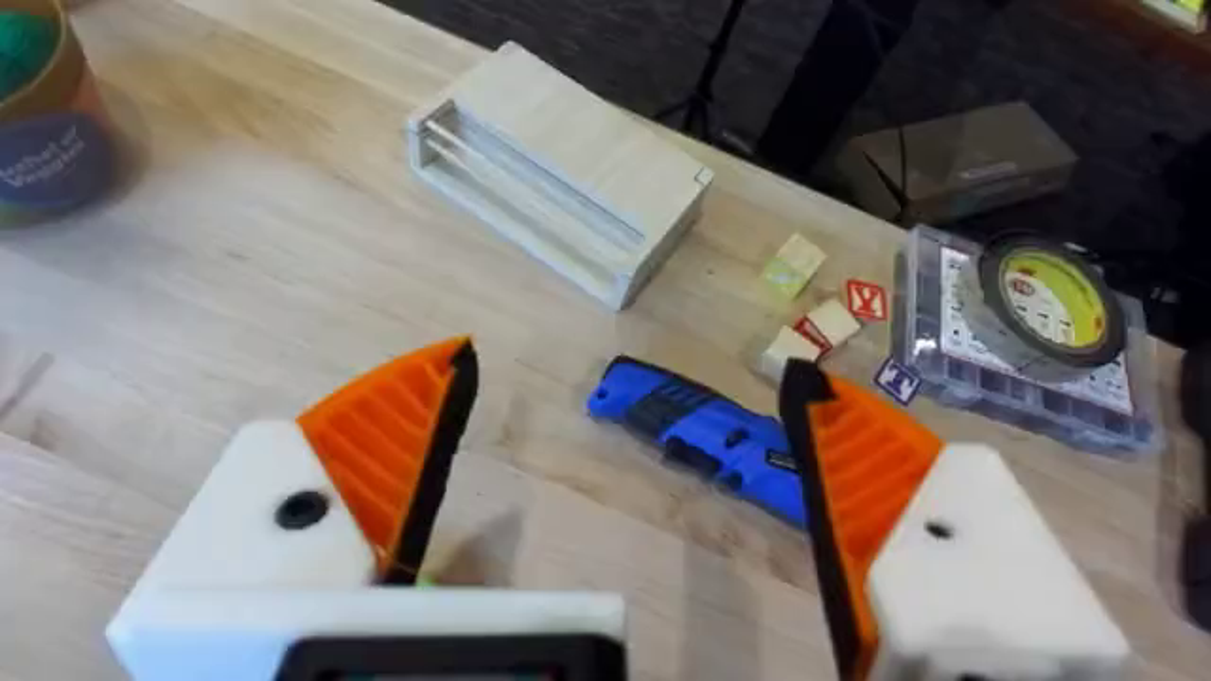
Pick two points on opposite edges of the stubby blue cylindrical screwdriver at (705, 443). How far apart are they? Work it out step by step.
Actual size ≈ 5.0 cm
Edge pixels: (692, 470), (729, 400)
Size in the image = √((729 - 692)² + (470 - 400)²) = 79 px
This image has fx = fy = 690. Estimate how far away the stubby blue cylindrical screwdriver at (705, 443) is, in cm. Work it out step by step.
Distance = focal length × actual size / size in the image = 690 × 5.0 / 79 = 43.7 cm
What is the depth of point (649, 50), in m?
1.968
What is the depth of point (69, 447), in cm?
36.9
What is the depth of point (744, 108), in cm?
193.7
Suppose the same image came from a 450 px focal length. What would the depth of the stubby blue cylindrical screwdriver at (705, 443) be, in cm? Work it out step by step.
Distance = focal length × actual size / size in the image = 450 × 5.0 / 79 = 28.5 cm
